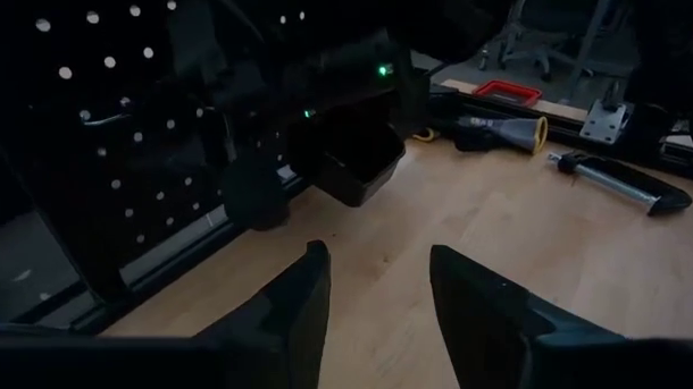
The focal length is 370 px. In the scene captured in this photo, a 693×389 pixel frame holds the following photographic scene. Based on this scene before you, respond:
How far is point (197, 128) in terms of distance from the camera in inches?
14.62

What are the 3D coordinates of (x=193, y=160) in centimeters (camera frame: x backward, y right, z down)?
(-37.9, -15.8, -3.5)

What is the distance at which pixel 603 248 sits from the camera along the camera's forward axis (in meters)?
0.429

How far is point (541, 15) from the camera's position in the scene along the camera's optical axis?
3.036 meters

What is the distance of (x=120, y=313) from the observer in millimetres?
348

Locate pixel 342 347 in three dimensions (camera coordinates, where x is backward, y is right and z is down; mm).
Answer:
(-329, -4, 138)

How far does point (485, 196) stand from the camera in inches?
20.11

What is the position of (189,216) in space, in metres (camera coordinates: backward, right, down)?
(-0.397, -0.171, 0.023)

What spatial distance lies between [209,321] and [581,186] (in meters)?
0.523

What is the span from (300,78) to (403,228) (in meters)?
0.266

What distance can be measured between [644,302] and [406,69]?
34.3 centimetres

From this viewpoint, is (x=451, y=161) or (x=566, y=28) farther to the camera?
(x=566, y=28)

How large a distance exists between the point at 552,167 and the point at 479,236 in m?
0.225

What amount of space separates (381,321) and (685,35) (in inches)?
19.23

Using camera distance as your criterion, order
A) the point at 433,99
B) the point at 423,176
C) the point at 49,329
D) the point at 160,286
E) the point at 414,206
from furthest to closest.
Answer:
the point at 433,99, the point at 423,176, the point at 414,206, the point at 160,286, the point at 49,329

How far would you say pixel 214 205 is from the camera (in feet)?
1.387

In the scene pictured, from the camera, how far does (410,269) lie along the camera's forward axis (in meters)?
0.404

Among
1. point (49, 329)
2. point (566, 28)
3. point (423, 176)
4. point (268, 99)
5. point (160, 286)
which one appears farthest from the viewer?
point (566, 28)

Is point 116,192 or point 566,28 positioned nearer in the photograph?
point 116,192

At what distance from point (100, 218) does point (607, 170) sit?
634 mm

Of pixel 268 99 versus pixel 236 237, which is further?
pixel 236 237

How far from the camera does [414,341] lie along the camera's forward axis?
335mm

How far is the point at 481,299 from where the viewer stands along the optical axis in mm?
72
